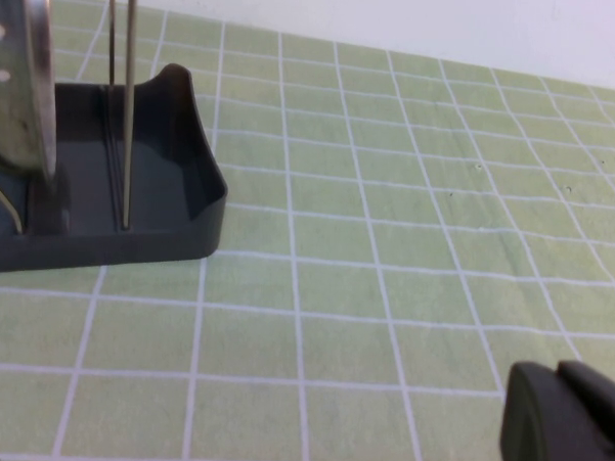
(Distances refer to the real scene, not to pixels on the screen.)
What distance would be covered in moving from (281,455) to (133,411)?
6.8 centimetres

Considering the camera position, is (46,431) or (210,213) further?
(210,213)

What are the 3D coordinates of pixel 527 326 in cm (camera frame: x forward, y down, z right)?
(37.0, 5.7, 13.0)

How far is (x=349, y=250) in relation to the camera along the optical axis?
385mm

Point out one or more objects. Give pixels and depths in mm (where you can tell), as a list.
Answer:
- wires (127, 114)
- rack (152, 195): 380 mm

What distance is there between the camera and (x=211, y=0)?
57.3 centimetres

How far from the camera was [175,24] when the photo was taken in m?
0.559

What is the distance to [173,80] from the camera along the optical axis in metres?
0.414

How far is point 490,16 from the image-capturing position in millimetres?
600

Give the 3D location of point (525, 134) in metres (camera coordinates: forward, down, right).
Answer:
(0.549, -0.084, 0.191)

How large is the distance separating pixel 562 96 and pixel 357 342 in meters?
0.416

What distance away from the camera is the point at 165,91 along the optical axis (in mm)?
414

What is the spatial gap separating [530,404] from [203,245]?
263 millimetres

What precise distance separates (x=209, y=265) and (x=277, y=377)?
81 mm

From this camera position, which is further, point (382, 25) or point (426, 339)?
point (382, 25)

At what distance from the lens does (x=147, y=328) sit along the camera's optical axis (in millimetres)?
309

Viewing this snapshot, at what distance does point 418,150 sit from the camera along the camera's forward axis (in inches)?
19.36

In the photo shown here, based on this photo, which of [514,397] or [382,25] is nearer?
[514,397]
